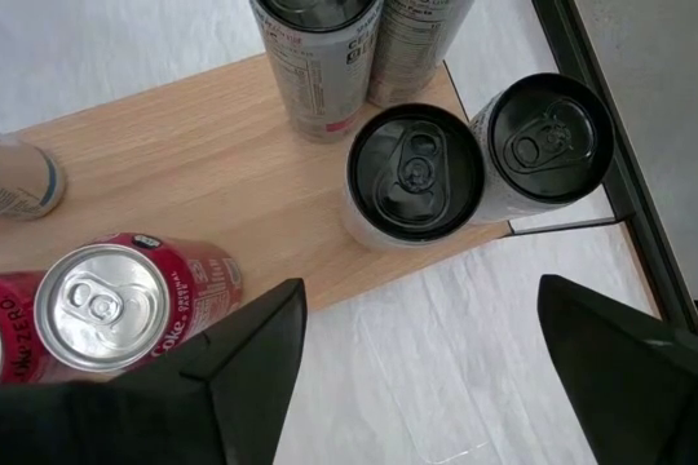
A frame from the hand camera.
1. Would the silver can near column 18, row 182 need a longer hook than the black-topped can near column 415, row 176 to pull it in to the camera?
yes
2. Where should a robot be, left or right of the silver can near column 18, row 182, to pull it away from the side edge of the picture it's nearest?
right
3. A rope from the camera is just long enough to reach the silver can near column 18, row 182. Would it reach the black-topped can near column 415, row 176 too?
yes
4. A horizontal scan of the image sees the silver can near column 18, row 182 before the black-topped can near column 415, row 176. At which edge, left or right, does the scan finish?
right
